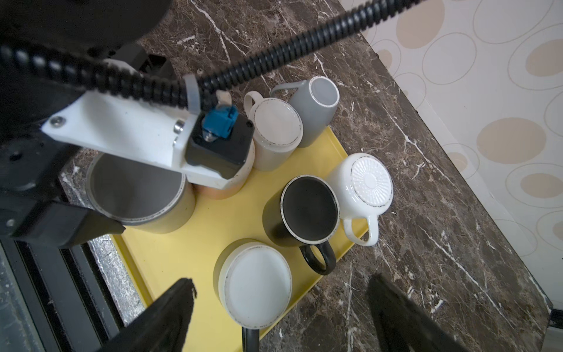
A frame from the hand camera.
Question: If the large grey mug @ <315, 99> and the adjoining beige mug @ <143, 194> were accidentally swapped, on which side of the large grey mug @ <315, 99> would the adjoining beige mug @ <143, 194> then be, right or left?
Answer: Right

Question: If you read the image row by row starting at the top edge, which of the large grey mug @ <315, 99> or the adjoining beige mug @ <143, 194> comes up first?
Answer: The large grey mug

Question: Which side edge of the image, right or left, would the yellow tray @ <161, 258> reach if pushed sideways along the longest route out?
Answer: Right

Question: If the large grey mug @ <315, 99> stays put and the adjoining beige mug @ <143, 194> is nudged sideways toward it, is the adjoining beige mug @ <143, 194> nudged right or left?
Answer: Right

